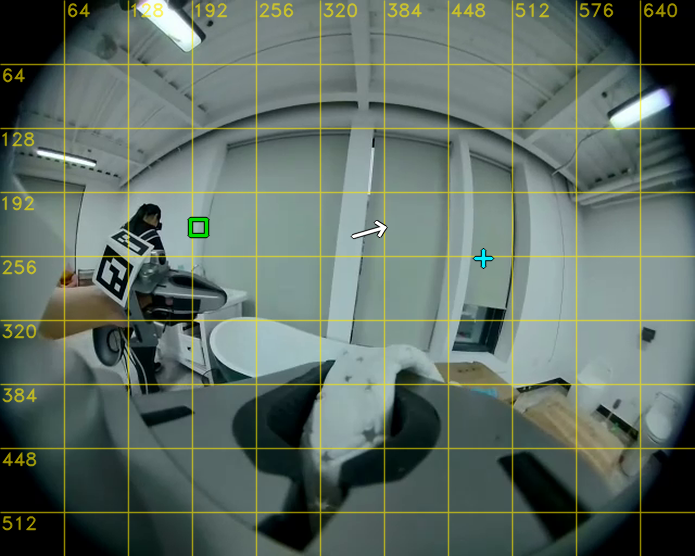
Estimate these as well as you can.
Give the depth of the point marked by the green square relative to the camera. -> 4 feet.
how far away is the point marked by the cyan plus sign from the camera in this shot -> 4 feet from the camera.
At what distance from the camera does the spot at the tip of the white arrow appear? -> Roughly 4 feet from the viewpoint.
